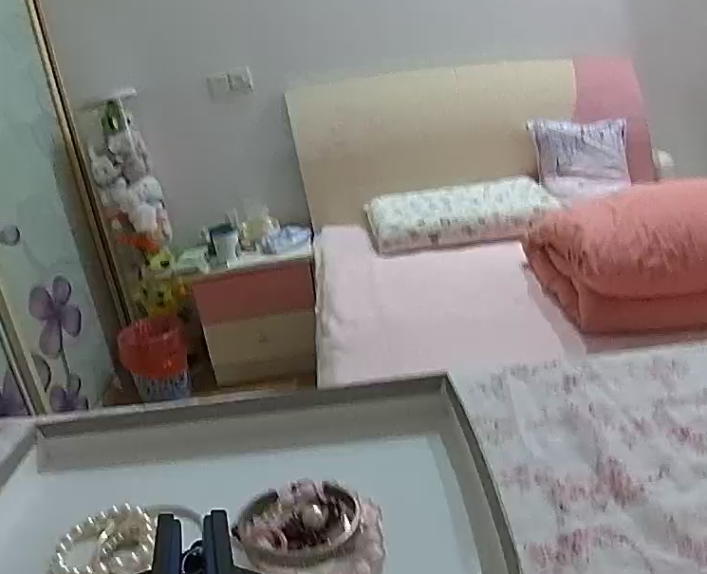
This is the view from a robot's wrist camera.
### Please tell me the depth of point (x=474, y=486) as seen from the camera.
0.32 metres.

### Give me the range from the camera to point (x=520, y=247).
1.79 metres.

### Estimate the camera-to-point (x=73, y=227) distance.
2.08 metres.

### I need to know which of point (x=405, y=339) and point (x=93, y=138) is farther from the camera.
Point (x=93, y=138).

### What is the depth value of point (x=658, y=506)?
0.29 metres.

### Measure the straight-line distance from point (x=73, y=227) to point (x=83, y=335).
0.44 metres.

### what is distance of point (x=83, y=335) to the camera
2.00 metres.

